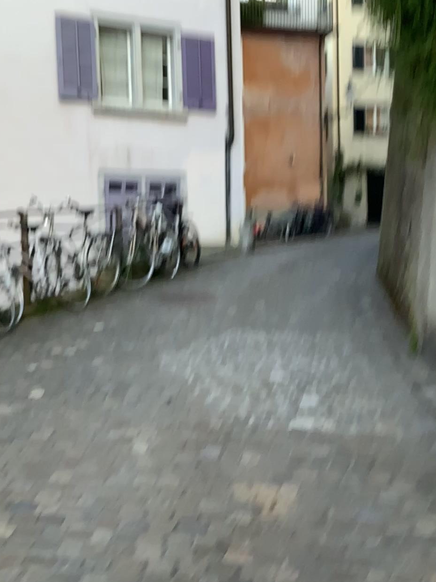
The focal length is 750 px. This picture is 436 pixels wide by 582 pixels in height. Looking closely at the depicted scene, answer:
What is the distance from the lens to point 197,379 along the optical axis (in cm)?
490

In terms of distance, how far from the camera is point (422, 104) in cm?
467

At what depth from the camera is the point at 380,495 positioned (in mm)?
3199

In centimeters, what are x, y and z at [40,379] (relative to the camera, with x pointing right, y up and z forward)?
(-116, -57, 492)

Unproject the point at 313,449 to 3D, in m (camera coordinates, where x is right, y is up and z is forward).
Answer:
(0.47, -0.78, 3.71)

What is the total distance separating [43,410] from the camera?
4276mm

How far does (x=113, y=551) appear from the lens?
269 centimetres

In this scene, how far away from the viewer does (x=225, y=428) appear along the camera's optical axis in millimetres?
4009

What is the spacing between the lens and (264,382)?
4.81 m

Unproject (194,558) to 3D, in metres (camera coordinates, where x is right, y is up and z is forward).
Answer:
(-0.08, -0.93, 2.65)

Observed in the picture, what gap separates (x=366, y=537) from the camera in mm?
2831

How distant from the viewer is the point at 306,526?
291 cm
